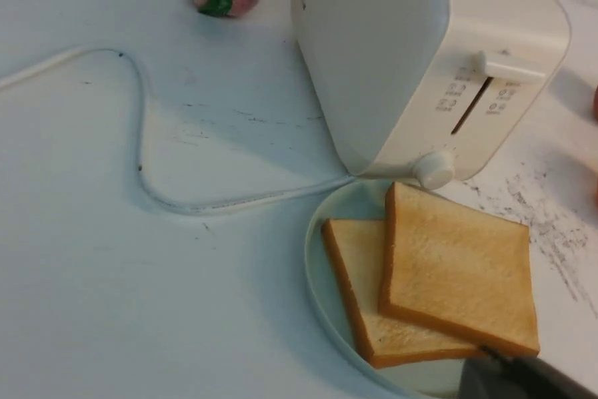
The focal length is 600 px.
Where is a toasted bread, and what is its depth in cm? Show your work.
Location: (455, 289)
Edges: (386, 247), (532, 293)
Span in the image = √((532 − 386)² + (293 − 247)²) = 153 px
Actual span ≈ 11.5 cm
Depth = focal length × actual span ÷ span in the image = 600 × 11.5 ÷ 153 = 45.1 cm
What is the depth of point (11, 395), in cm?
31.9
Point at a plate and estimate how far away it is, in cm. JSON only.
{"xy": [428, 379], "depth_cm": 41.0}
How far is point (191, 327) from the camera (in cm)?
37.8
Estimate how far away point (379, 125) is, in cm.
44.7
